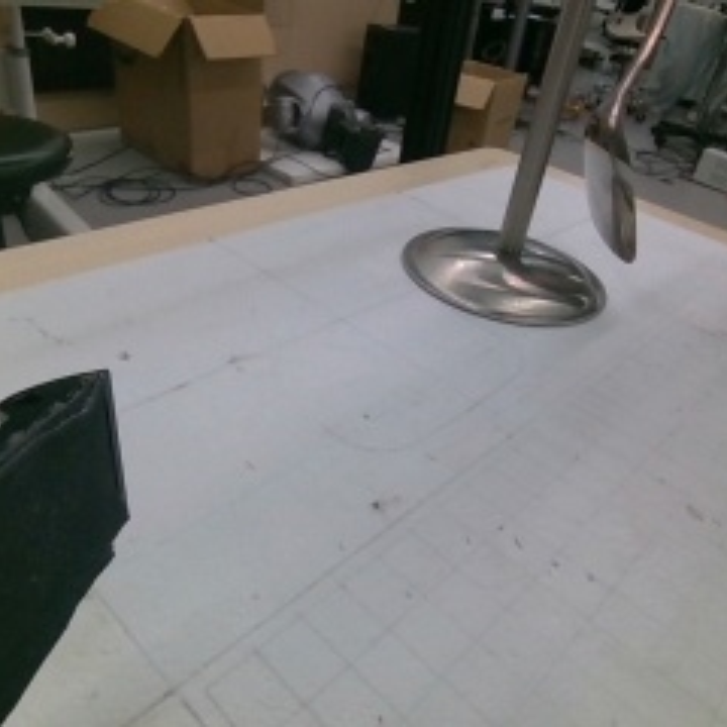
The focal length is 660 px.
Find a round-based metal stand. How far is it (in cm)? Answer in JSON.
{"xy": [531, 289], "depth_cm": 45.6}
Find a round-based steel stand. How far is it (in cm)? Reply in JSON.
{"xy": [495, 274], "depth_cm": 46.4}
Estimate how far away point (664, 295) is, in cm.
49.4
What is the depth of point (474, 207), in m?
0.59
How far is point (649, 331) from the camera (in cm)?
44.0
